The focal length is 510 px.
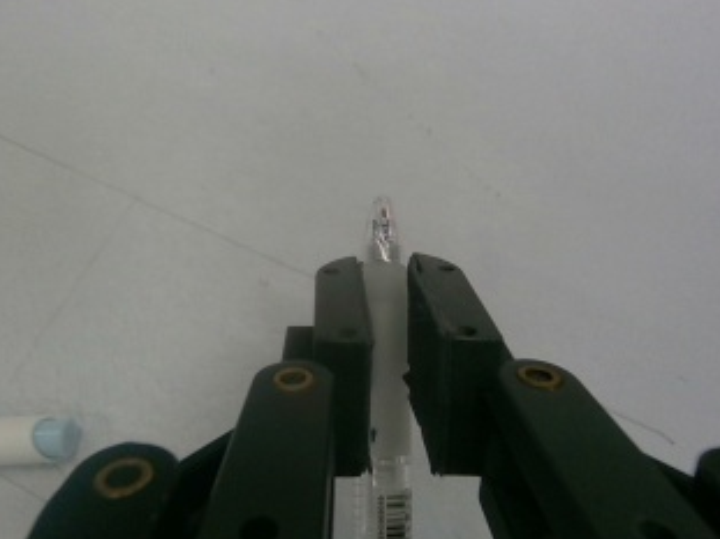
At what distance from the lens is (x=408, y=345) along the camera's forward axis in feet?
0.30

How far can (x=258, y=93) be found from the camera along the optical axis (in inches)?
7.54

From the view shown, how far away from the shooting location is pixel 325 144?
184 mm

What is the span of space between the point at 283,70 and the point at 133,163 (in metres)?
0.07

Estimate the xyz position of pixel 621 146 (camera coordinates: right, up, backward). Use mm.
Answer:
(97, 46, -191)

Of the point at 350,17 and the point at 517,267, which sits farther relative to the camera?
the point at 350,17

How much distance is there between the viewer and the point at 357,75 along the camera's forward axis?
19.7 cm

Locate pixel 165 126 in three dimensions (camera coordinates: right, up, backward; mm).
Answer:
(-73, 54, -184)

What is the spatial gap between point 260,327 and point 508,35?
0.507 feet

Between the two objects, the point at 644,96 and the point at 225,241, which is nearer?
the point at 225,241

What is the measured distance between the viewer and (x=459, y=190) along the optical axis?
0.18 m

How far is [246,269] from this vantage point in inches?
6.52

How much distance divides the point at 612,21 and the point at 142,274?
0.21 m

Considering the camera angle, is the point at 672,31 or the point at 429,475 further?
the point at 672,31

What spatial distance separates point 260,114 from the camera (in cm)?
18.8

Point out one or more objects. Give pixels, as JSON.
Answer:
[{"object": "clear pen", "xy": [383, 294]}]

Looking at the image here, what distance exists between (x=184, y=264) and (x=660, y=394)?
0.16 meters

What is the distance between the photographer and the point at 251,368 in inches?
6.06
